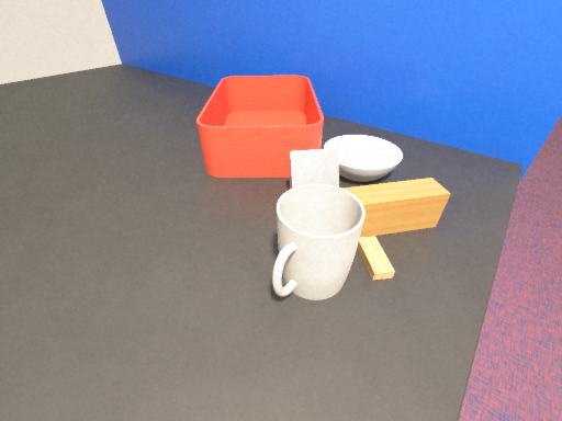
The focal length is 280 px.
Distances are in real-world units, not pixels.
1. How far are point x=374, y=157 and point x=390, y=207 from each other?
23.8 cm
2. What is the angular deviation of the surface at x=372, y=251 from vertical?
89°
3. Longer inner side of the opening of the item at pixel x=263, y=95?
38.9 cm
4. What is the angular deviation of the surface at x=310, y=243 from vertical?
0°
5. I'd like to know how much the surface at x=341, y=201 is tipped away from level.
90°
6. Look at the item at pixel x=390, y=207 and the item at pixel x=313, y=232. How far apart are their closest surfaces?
2.7 cm
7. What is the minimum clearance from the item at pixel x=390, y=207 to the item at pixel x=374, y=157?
6.6 cm
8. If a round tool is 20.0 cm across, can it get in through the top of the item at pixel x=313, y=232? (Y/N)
N
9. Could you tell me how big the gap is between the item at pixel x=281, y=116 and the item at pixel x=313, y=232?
20.5 cm
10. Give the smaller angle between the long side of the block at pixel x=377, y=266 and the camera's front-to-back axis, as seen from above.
6°
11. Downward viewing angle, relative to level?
38°
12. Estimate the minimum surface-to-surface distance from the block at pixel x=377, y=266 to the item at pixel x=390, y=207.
1.2 cm
